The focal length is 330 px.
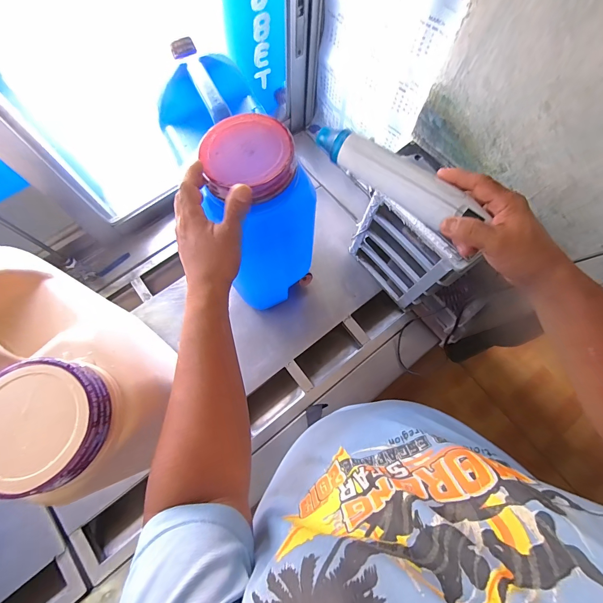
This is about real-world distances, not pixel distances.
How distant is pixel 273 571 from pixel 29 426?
0.248 m

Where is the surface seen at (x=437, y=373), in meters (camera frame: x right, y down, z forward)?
(0.570, 0.301, 1.366)

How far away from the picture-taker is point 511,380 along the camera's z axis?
1450 mm

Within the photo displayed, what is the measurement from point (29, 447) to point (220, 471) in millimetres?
168

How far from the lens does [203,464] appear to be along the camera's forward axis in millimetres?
297

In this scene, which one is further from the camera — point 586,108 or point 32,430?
point 586,108

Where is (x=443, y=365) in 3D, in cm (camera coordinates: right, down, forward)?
(59.5, 27.0, 136.6)

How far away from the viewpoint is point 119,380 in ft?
1.178

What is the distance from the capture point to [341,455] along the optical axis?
0.334m

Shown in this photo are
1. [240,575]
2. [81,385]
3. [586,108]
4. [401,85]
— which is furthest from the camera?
[401,85]

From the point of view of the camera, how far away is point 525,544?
197 millimetres

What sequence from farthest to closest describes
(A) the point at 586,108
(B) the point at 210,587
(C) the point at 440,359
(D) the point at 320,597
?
(C) the point at 440,359 > (A) the point at 586,108 > (B) the point at 210,587 > (D) the point at 320,597

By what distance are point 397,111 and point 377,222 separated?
0.249 metres

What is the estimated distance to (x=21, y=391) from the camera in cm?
30.0

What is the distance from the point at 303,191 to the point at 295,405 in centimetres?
47.7

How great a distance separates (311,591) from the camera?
19.1 cm

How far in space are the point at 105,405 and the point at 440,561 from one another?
12.05 inches

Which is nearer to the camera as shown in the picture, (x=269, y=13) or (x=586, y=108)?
(x=586, y=108)

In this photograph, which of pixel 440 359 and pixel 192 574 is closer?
pixel 192 574

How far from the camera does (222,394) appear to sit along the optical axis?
32.4 cm

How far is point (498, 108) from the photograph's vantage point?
0.500 metres

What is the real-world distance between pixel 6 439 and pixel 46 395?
4.5 cm

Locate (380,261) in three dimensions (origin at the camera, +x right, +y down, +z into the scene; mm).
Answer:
(184, -94, 755)
